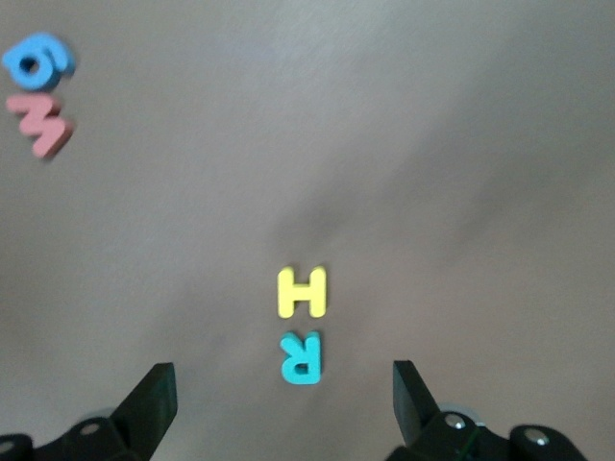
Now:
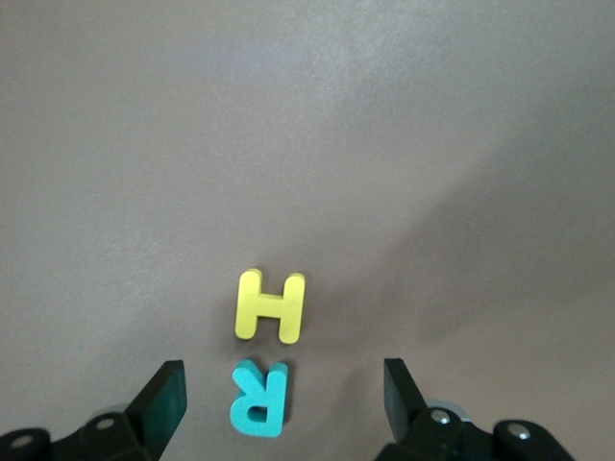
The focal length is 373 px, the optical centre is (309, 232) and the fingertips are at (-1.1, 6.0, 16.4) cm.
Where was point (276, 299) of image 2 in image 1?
[306, 287]
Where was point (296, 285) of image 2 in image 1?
[319, 276]
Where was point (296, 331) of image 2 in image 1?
[323, 308]
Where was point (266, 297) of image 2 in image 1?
[298, 286]
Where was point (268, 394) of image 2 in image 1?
[307, 354]
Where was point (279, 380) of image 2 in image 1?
[314, 344]
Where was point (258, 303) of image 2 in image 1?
[293, 291]
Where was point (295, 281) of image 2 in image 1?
[318, 273]
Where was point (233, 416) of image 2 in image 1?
[283, 372]
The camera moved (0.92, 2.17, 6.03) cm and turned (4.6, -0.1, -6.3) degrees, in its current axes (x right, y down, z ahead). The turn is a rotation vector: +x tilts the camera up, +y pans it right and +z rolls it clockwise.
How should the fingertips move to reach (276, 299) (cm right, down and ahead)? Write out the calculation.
In image 1: (306, 287)
Lens distortion: small
Corrected for the turn = (306, 287) rotated by (-4.6, 0.1, 6.3) degrees = (299, 317)
Disparity in x = 299 − 276 = 23 px
Pixels from centre = 299 − 309 = -10 px
Depth = (focal length × move right − pixels from centre × move ahead) ÷ disparity = (373 × 0.92 − (-10) × 6.03) ÷ 23 = (343.16 − (-60.3)) ÷ 23 = 403.46 ÷ 23 = 17.5 cm
Right of the camera = (x − centre x) × depth ÷ focal length = (276 − 309) × 17.5 ÷ 373 = -1.5 cm
Down from the camera = (y − centre y) × depth ÷ focal length = (299 − 232) × 17.5 ÷ 373 = 3.1 cm
From the fingertips = (right, down, depth) − fingertips = (-1.5, 3.1, 17.5) − (-1.1, 6.0, 16.4) = (-0.4, -2.9, 1.1) cm
Between the fingers? no
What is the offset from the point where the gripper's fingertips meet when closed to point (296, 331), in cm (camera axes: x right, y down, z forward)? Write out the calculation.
In image 1: (323, 308)
Lens distortion: small
Corrected for the turn = (323, 308) rotated by (-4.6, 0.1, 6.3) degrees = (314, 341)
Disparity in x = 314 − 296 = 18 px
Pixels from centre = 314 − 309 = 5 px
Depth = (focal length × move right − pixels from centre × move ahead) ÷ disparity = (373 × 0.92 − 5 × 6.03) ÷ 18 = (343.16 − 30.15) ÷ 18 = 313.01 ÷ 18 = 17.4 cm
Right of the camera = (x − centre x) × depth ÷ focal length = (296 − 309) × 17.4 ÷ 373 = -0.6 cm
Down from the camera = (y − centre y) × depth ÷ focal length = (331 − 232) × 17.4 ÷ 373 = 4.6 cm
From the fingertips = (right, down, depth) − fingertips = (-0.6, 4.6, 17.4) − (-1.1, 6.0, 16.4) = (0.5, -1.4, 1.0) cm
Between the fingers? maybe
